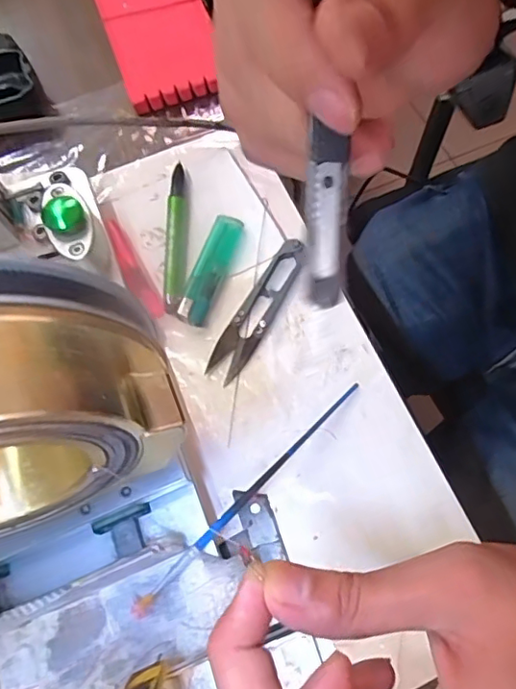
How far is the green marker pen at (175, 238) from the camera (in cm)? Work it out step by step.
Edge pixels: (180, 161), (172, 314)
True span across the line of sight ~ 10.2 cm
Apparent span = sqrt((180 - 172)**2 + (314 - 161)**2) = 153 px
Focal length ~ 550 px
Distance from the camera = focal length * true span / apparent span = 550 * 10.2 / 153 = 36.7 cm
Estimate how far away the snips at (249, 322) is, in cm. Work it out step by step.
Edge pixels: (296, 239), (210, 374)
True span across the line of sight ~ 10.1 cm
Apparent span = sqrt((296 - 210)**2 + (374 - 239)**2) = 160 px
Distance from the camera = focal length * true span / apparent span = 550 * 10.1 / 160 = 34.7 cm
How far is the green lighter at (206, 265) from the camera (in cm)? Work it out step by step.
Edge pixels: (235, 218), (186, 323)
True span across the line of sight ~ 7.6 cm
Apparent span = sqrt((235 - 186)**2 + (323 - 218)**2) = 116 px
Distance from the camera = focal length * true span / apparent span = 550 * 7.6 / 116 = 36.0 cm
